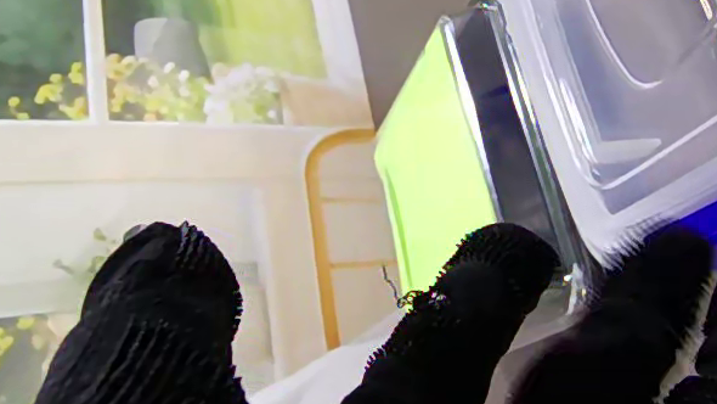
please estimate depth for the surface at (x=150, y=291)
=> About 3.8 inches.
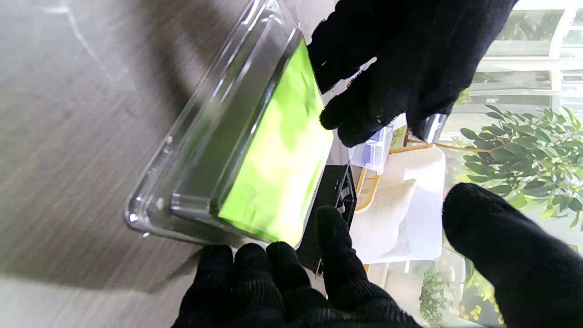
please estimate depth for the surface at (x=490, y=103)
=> About 26.8 inches.
